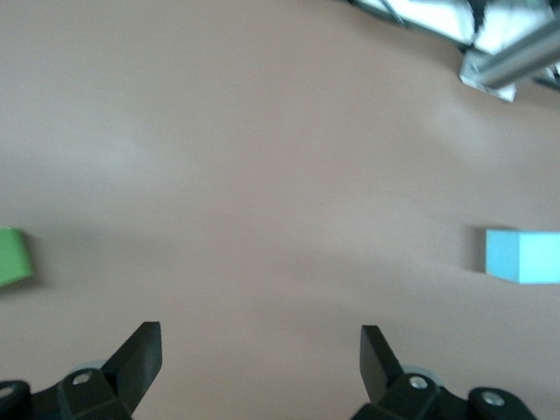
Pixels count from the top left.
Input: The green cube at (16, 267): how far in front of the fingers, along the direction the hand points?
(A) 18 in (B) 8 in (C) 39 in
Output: (B) 8 in
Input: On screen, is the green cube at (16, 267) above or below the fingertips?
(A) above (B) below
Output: (A) above
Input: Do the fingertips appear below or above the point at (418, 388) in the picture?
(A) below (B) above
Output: (B) above
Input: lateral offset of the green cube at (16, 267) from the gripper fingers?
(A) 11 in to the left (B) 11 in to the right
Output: (A) 11 in to the left
